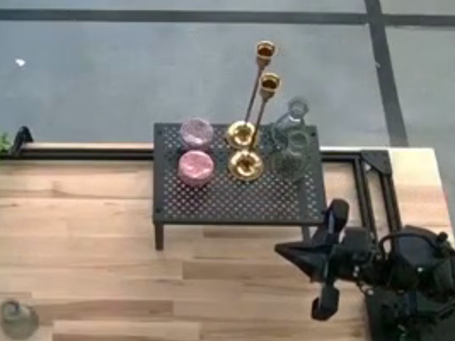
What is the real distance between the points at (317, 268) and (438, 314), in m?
0.252
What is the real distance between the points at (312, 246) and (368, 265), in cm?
9.6
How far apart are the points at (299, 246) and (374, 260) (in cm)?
11.0
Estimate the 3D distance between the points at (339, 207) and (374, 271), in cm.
11.3
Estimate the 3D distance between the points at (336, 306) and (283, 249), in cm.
11.6
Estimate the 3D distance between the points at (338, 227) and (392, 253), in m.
0.104
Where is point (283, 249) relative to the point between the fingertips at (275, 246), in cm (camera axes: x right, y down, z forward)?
1.1, 0.5, -1.0
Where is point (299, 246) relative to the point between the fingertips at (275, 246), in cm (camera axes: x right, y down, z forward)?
3.4, 0.0, -1.2
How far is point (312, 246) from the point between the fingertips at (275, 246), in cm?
5.6
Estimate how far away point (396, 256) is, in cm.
76.6
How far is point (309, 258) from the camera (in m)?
0.829
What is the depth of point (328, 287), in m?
0.793
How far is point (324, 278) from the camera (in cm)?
82.6
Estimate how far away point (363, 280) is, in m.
0.822
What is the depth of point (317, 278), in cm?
83.8
